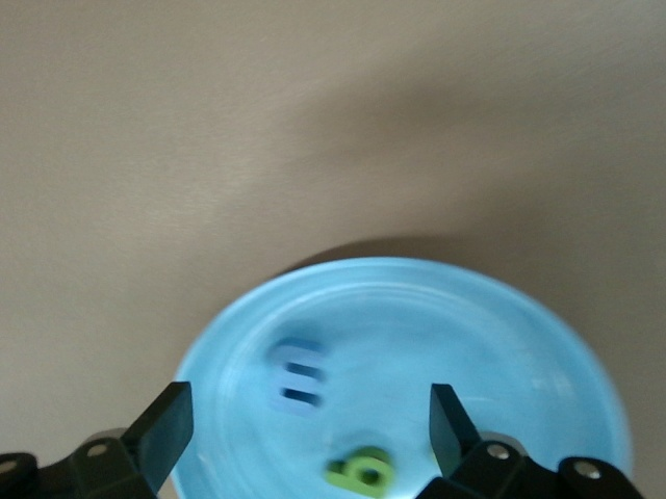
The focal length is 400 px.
1. Treating the image as a 2D array with row 0 at the bottom, is the green letter located at 361,470 in a higher-numbered row than the blue letter located at 300,374?
no
2. Which half of the photo could be discarded by mistake without losing the part of the plate located at 479,344, right or left?
left
